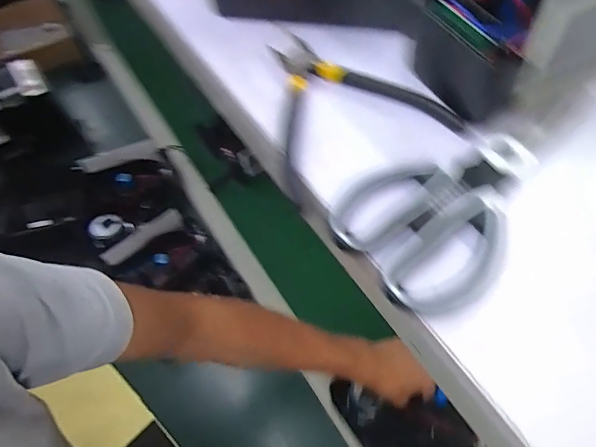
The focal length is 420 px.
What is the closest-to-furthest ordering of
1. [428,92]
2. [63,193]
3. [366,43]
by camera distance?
1. [428,92]
2. [366,43]
3. [63,193]

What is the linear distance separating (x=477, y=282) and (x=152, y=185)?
753mm

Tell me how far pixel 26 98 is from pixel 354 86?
83.7cm

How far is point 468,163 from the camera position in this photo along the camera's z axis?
23.8 centimetres

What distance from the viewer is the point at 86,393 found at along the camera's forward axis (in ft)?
2.153

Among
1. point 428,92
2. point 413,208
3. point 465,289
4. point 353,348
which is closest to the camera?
point 465,289

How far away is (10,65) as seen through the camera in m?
0.933

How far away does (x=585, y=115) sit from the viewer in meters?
0.244

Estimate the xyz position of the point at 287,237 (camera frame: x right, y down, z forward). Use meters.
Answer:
(-0.020, 0.029, 0.893)

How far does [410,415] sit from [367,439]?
69 mm

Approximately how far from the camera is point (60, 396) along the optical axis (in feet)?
2.120

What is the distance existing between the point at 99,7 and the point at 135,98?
0.265m

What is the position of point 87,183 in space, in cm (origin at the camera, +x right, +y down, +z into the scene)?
(-40.3, -7.7, 84.6)

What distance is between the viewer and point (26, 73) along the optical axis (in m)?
0.917

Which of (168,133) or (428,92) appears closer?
(428,92)

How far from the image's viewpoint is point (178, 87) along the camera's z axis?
1057 mm

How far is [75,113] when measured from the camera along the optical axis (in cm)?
114.5

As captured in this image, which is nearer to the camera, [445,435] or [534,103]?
[534,103]

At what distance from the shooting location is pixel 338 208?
9.42 inches

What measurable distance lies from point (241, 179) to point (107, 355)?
56.9cm

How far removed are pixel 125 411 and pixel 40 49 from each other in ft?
3.281

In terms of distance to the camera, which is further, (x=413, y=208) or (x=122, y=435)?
(x=122, y=435)

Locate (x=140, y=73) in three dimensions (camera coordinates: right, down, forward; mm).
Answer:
(-378, -364, 1052)
